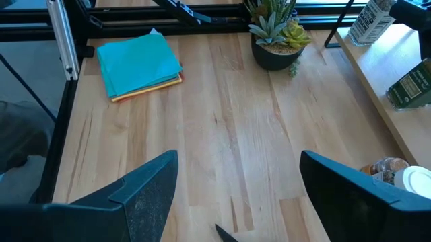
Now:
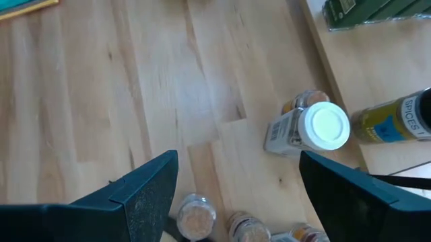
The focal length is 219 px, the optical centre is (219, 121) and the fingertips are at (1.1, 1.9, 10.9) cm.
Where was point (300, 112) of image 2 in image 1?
[392, 174]
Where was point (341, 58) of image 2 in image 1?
[411, 132]
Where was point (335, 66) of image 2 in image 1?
[407, 139]
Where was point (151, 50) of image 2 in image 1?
[246, 118]
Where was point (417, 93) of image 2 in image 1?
out of view
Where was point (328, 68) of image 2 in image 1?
[400, 140]
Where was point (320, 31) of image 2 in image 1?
[387, 110]
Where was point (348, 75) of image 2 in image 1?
[421, 147]
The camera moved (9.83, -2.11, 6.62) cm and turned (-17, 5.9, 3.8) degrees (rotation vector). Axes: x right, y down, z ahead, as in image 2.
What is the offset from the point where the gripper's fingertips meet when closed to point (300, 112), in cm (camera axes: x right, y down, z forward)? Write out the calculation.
In image 1: (392, 174)
Lens distortion: small
With the camera's turn undone = (392, 174) rotated by (17, -5.9, -3.8) degrees = (356, 97)
Disparity in x = 356 - 300 = 56 px
Pixels from centre = 356 - 219 = 137 px
Depth = (focal length * move right - pixels from centre * move ahead) / disparity = (219 * 9.83 - 137 * 6.62) / 56 = (2152.77 - 906.94) / 56 = 1245.83 / 56 = 22.2 cm
Right of the camera = (x - centre x) * depth / focal length = (300 - 219) * 22.2 / 219 = 8.2 cm
Down from the camera = (y - centre y) * depth / focal length = (112 - 121) * 22.2 / 219 = -0.9 cm
Offset = (right, down, depth) - fingertips = (8.2, -0.9, 22.2) - (1.1, 1.9, 10.9) = (7.1, -2.8, 11.3) cm
If I closed now, would that point be between the fingertips? no
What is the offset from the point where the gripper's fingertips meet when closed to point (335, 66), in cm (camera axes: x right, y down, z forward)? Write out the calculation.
In image 1: (407, 139)
Lens distortion: small
With the camera's turn undone = (407, 139) rotated by (17, -5.9, -3.8) degrees = (374, 63)
Disparity in x = 374 - 335 = 39 px
Pixels from centre = 374 - 219 = 155 px
Depth = (focal length * move right - pixels from centre * move ahead) / disparity = (219 * 9.83 - 155 * 6.62) / 39 = (2152.77 - 1026.1) / 39 = 1126.67 / 39 = 28.9 cm
Right of the camera: about 15.5 cm
Down from the camera: about -7.3 cm
Offset = (right, down, depth) - fingertips = (15.5, -7.3, 28.9) - (1.1, 1.9, 10.9) = (14.4, -9.2, 18.0) cm
If I closed now, would that point be between the fingertips? no
